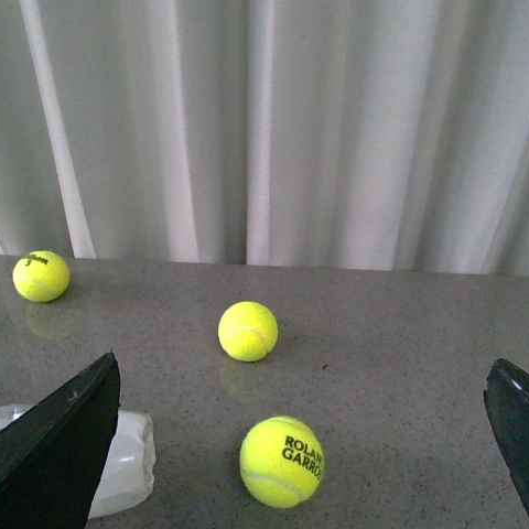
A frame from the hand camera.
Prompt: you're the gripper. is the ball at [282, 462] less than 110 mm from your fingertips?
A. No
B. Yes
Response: A. No

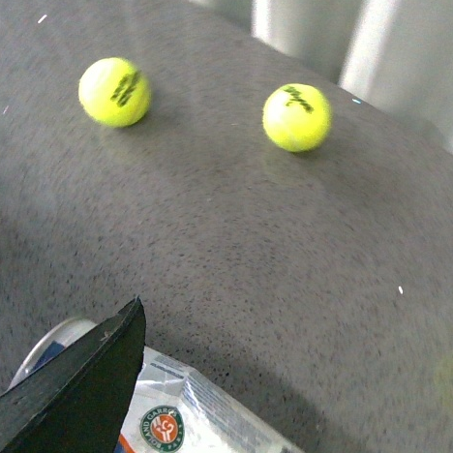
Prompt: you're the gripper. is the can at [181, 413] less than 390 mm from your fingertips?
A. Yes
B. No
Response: A. Yes

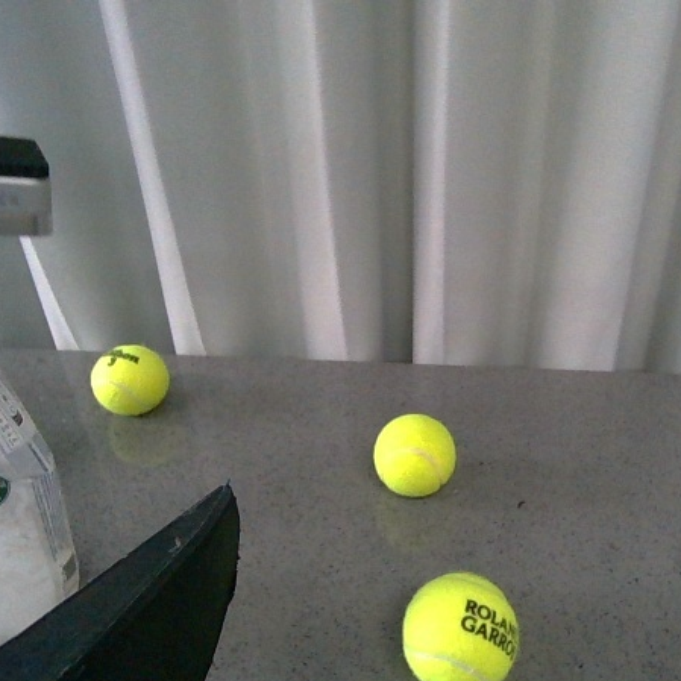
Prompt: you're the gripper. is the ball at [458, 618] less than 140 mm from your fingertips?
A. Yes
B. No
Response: B. No

